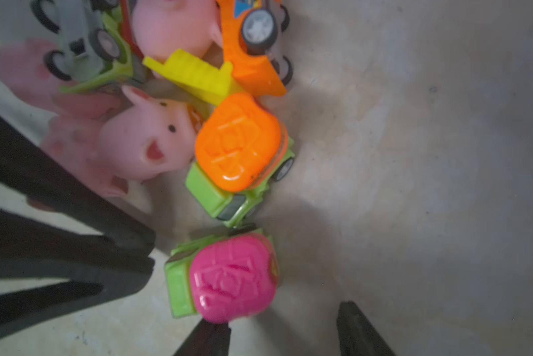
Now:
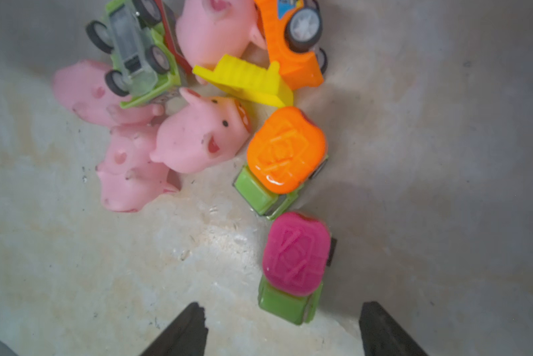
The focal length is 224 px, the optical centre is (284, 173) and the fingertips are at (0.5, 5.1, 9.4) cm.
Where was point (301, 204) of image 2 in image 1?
[253, 220]
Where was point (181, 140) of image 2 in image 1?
[121, 141]
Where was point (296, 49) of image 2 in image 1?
[249, 51]
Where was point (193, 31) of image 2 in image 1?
[147, 20]
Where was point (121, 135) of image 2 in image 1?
[62, 124]
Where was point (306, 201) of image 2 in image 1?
[258, 217]
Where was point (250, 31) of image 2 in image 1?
[210, 29]
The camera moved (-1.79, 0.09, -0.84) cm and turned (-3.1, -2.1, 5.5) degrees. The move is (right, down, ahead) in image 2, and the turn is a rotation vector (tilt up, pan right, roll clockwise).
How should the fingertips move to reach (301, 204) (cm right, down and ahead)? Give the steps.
Match in image 1: (253, 220)
Lens distortion: small
With the camera's turn undone = (253, 220) rotated by (3.1, 2.1, -5.5) degrees = (266, 210)
Shift in x = 266 - 301 = -35 px
Pixels from centre = 266 - 284 = -18 px
Depth = (focal length × move right - pixels from centre × move ahead) / shift = (224 × (-1.79) - (-18) × (-0.84)) / (-35) = (-400.96 - 15.12) / (-35) = -416.08 / (-35) = 11.9 cm
Right of the camera = (x - centre x) × depth / focal length = (301 - 284) × 11.9 / 224 = 0.9 cm
Down from the camera = (y - centre y) × depth / focal length = (204 - 173) × 11.9 / 224 = 1.6 cm
From the fingertips = (right, down, depth) - fingertips = (0.9, 1.6, 11.9) - (0.5, 5.1, 9.4) = (0.4, -3.5, 2.5) cm
If I closed now, would that point be between the fingertips? no
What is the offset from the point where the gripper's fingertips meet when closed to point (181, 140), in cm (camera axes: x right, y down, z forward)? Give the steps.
Match in image 1: (121, 141)
Lens distortion: small
With the camera's turn undone = (121, 141) rotated by (3.1, 2.1, -5.5) degrees = (129, 145)
Shift in x = 129 - 181 = -52 px
Pixels from centre = 129 - 284 = -155 px
Depth = (focal length × move right - pixels from centre × move ahead) / shift = (224 × (-1.79) - (-155) × (-0.84)) / (-52) = (-400.96 - 130.2) / (-52) = -531.16 / (-52) = 10.2 cm
Right of the camera = (x - centre x) × depth / focal length = (181 - 284) × 10.2 / 224 = -4.7 cm
Down from the camera = (y - centre y) × depth / focal length = (140 - 173) × 10.2 / 224 = -1.5 cm
From the fingertips = (right, down, depth) - fingertips = (-4.7, -1.5, 10.2) - (0.5, 5.1, 9.4) = (-5.2, -6.6, 0.8) cm
If I closed now, would that point be between the fingertips? no
